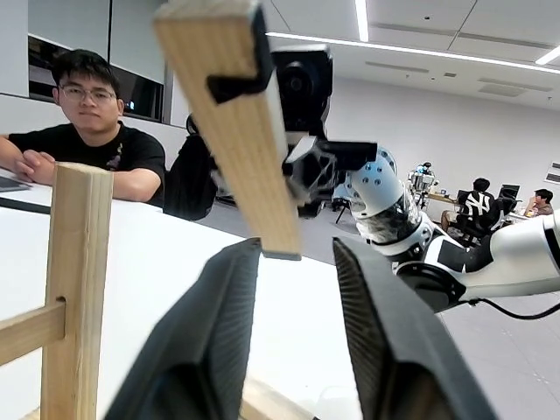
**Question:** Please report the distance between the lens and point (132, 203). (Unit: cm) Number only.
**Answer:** 85.2

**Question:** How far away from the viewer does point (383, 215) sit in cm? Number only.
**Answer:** 31.4

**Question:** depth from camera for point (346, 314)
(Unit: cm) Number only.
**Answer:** 8.3

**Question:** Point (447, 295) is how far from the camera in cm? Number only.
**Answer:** 31.5

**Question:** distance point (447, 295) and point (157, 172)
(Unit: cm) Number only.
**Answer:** 95.6

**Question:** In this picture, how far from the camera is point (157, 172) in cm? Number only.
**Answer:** 94.9

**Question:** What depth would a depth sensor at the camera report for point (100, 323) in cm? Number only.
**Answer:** 20.3

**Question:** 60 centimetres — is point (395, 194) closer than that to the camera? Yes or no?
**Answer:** Yes

